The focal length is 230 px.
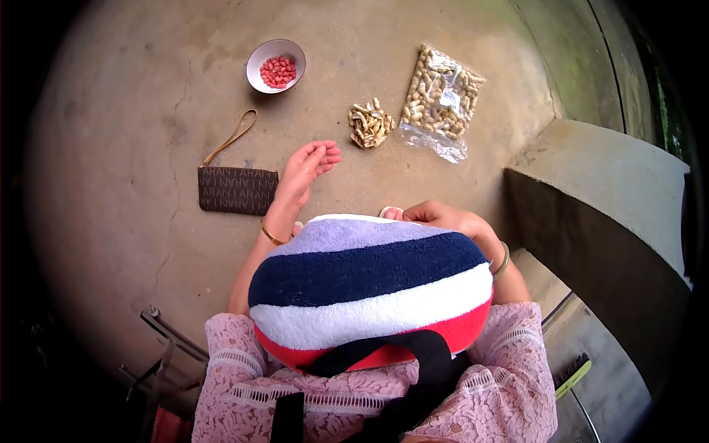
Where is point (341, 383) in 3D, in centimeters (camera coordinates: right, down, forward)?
(-1.0, 14.8, 17.3)

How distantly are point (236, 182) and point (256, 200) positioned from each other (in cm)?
6.2

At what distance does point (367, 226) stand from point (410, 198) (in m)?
0.36

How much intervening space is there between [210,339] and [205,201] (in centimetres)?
33.0

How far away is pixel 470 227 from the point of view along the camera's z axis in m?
0.28

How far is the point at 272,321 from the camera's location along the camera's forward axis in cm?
15.5

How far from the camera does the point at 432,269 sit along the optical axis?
0.17 metres

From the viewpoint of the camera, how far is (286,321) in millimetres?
152

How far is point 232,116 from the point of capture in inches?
15.71

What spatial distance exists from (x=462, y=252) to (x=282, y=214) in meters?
0.25

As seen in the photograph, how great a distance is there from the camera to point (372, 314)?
0.504 ft

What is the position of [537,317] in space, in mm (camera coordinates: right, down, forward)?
(274, 139, 230)

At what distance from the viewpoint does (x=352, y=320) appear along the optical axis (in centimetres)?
15.2

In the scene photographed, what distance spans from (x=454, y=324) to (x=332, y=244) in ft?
0.40

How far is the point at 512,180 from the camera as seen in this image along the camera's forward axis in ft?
1.74

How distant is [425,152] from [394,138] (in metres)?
0.09

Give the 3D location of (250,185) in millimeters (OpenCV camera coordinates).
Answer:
(-221, -82, 452)

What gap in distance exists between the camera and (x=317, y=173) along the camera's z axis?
0.40 m

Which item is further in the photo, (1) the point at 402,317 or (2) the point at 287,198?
(2) the point at 287,198

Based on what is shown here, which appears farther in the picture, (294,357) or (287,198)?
(287,198)
